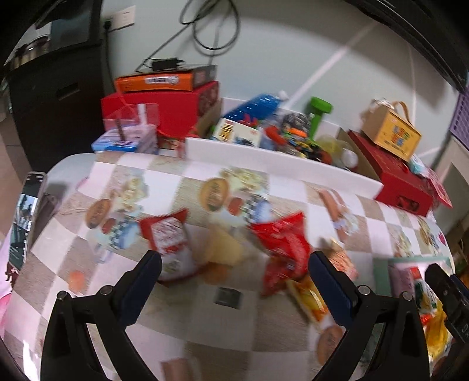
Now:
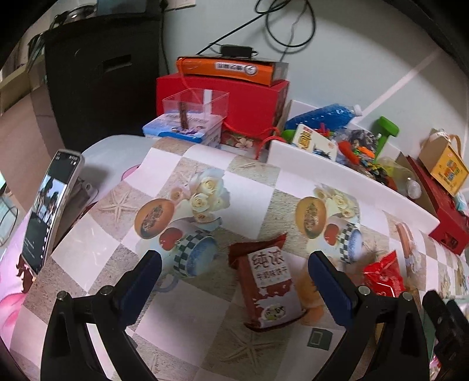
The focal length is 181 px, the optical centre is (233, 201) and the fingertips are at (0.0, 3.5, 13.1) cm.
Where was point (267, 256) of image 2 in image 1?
[165, 225]
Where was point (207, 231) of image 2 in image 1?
[132, 216]
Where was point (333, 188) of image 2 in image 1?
[243, 168]
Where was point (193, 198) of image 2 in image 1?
[123, 195]
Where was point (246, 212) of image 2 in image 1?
[159, 198]
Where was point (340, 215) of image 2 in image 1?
[244, 189]
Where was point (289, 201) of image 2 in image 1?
[194, 184]
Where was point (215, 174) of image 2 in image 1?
[137, 173]
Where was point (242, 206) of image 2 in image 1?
[157, 194]
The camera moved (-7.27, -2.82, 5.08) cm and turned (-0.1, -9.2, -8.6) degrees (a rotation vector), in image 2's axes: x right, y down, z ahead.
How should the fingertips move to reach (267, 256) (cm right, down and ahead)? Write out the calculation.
Match in image 1: (165, 225)
Lens distortion: too large to triangulate
Depth ≈ 14.4 cm
Right of the camera ≈ 2.8 cm
Down from the camera ≈ 4.5 cm
From the fingertips = (right, down, depth) − fingertips = (2.8, 4.5, 14.4) − (0.0, 3.5, 13.1) = (2.8, 1.0, 1.3) cm
Is that point where the fingertips would close? maybe
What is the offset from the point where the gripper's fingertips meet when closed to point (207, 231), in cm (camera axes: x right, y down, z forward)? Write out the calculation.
Match in image 1: (132, 216)
Lens distortion: too large to triangulate
Depth ≈ 18.0 cm
Right of the camera = (x − centre x) × depth / focal length = (207 − 233) × 18.0 / 181 = -2.6 cm
Down from the camera = (y − centre y) × depth / focal length = (231 − 201) × 18.0 / 181 = 3.0 cm
From the fingertips = (right, down, depth) − fingertips = (-2.6, 3.0, 18.0) − (0.0, 3.5, 13.1) = (-2.6, -0.5, 4.9) cm
Is that point where the fingertips would close? no
